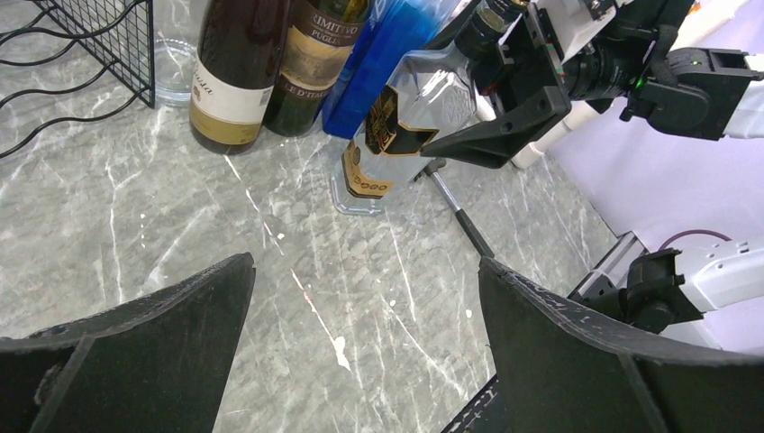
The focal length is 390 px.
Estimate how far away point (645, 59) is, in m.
0.319
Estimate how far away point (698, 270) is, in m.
0.439
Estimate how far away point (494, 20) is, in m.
0.294
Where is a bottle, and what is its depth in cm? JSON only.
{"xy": [242, 36], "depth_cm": 30.8}
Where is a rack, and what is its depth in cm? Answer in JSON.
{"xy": [125, 59], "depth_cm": 42.1}
